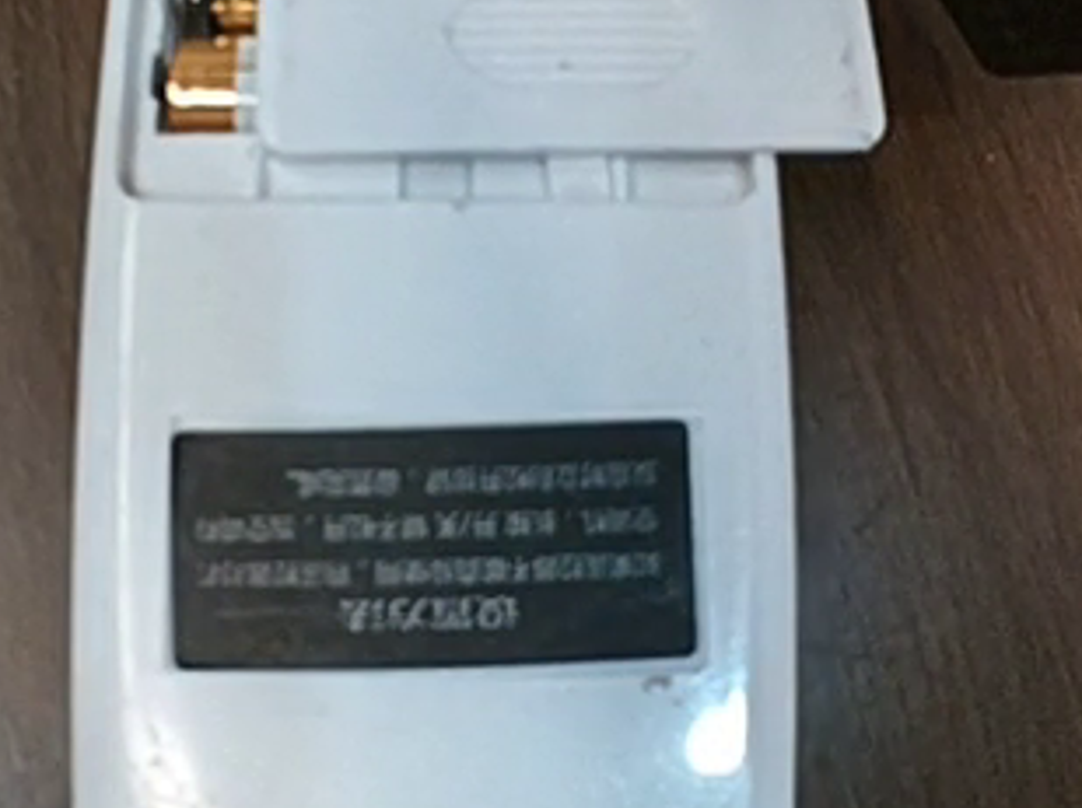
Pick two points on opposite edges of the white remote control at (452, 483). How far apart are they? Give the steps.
Actual span ≈ 5.2 cm
Opposite edges: (80, 463), (793, 502)
Span in pixels = sqrt((793 - 80)^2 + (502 - 463)^2) = 714 px
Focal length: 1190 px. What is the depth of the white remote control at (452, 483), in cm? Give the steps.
Depth = focal length * actual span / span in pixels = 1190 * 5.2 / 714 = 8.7 cm
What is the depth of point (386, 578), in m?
0.08
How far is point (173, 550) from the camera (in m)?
0.08
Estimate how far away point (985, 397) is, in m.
0.11
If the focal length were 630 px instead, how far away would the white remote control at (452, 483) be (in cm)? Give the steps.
Depth = focal length * actual span / span in pixels = 630 * 5.2 / 714 = 4.6 cm
